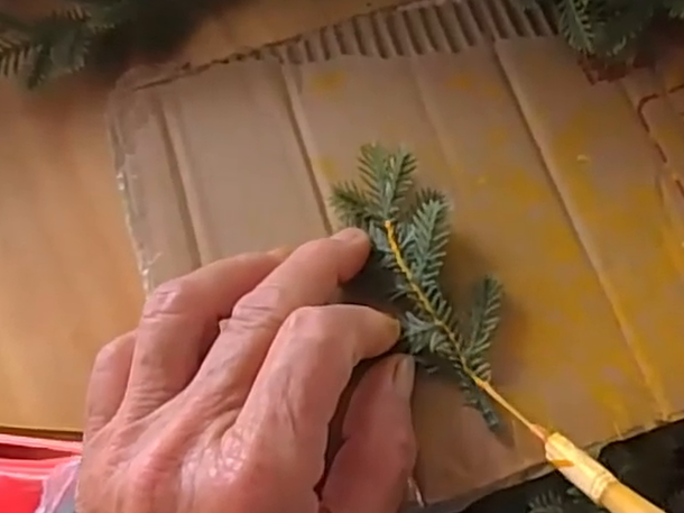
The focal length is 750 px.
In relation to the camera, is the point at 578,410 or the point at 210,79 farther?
the point at 210,79

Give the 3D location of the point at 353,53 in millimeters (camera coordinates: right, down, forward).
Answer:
(4, -75, 273)

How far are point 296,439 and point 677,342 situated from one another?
0.407 ft

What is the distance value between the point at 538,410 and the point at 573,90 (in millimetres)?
113

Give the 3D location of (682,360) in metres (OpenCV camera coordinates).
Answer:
(0.105, 0.032, 0.222)

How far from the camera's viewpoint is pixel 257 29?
289 millimetres

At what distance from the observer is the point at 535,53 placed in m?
0.263

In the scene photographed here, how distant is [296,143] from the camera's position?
0.263 metres

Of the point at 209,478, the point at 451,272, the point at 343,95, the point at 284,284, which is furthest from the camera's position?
the point at 343,95

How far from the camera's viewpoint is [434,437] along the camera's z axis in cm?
22.6

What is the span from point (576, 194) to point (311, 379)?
0.384 ft

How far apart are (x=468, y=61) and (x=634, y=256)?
0.092m

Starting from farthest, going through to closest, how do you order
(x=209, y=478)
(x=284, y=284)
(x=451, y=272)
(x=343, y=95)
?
1. (x=343, y=95)
2. (x=451, y=272)
3. (x=284, y=284)
4. (x=209, y=478)

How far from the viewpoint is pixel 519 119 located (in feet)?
0.836

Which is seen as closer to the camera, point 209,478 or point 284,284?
point 209,478

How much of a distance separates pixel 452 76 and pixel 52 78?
0.144 metres

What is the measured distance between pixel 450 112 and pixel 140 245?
11.5 centimetres

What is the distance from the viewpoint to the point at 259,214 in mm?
256

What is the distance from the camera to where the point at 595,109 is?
0.830 feet

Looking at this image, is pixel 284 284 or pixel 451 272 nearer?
pixel 284 284

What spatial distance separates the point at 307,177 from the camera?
25.8cm

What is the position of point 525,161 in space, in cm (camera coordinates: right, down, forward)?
(6.3, -3.3, 25.0)

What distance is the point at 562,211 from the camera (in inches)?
9.58
